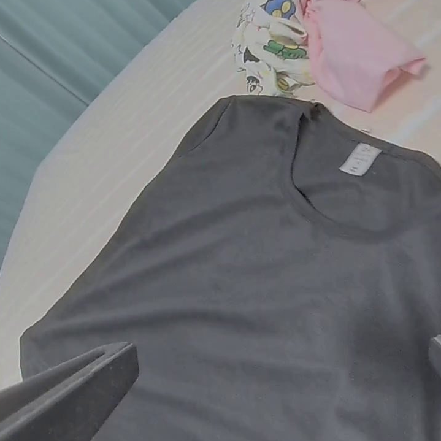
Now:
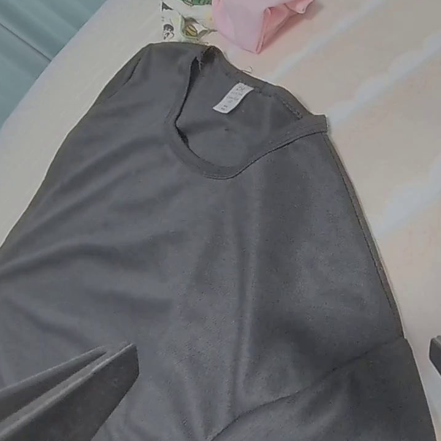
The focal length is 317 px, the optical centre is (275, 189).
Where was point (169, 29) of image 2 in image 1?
[254, 81]
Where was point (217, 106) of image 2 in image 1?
[344, 167]
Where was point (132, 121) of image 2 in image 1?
[228, 176]
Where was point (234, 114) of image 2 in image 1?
[367, 176]
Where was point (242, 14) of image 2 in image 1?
[355, 73]
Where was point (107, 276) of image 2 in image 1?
[231, 344]
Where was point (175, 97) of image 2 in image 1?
[280, 154]
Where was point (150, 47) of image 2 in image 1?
[234, 99]
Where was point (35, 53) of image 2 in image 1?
[71, 95]
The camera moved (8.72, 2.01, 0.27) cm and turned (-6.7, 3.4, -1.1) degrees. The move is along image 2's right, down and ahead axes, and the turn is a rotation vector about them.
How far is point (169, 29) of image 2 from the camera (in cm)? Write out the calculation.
Same point in image 1: (254, 81)
Lens distortion: too large to triangulate
Depth ≈ 36.1 cm
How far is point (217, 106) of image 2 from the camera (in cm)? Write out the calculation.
Same point in image 1: (344, 167)
Lens distortion: small
Without the rotation = (344, 167) rotated by (6.7, -3.4, 1.1) degrees = (326, 131)
Shift in x = 326 − 217 = 109 px
Pixels from centre = 326 − 275 = 51 px
Depth = (focal length × move right − pixels from centre × move ahead) ÷ shift = (317 × 8.72 − 51 × 0.27) ÷ 109 = (2764.24 − 13.77) ÷ 109 = 2750.47 ÷ 109 = 25.2 cm
